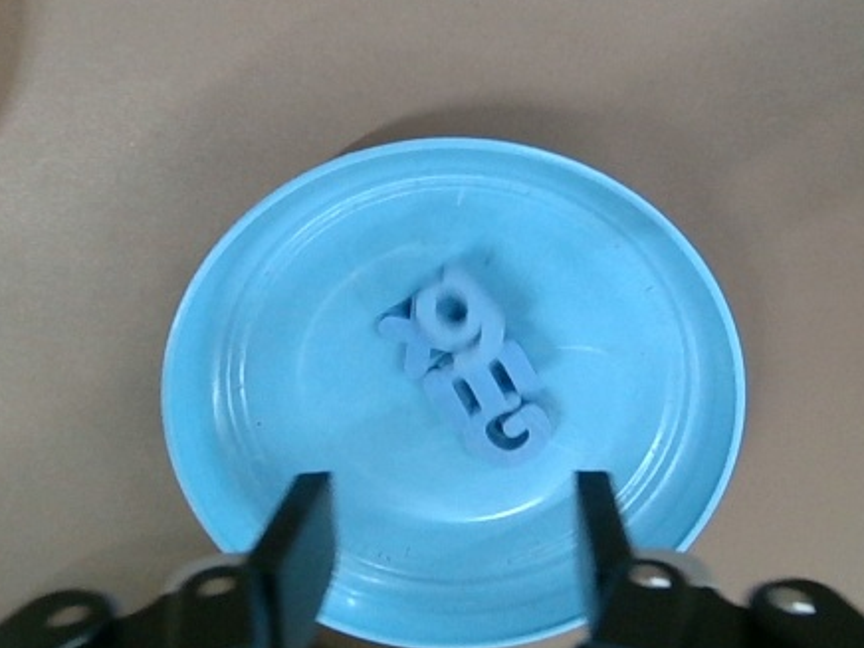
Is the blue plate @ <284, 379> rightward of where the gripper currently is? No
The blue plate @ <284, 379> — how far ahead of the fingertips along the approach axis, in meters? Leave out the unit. 0.108
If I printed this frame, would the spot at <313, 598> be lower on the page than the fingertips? Yes
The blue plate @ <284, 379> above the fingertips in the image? Yes
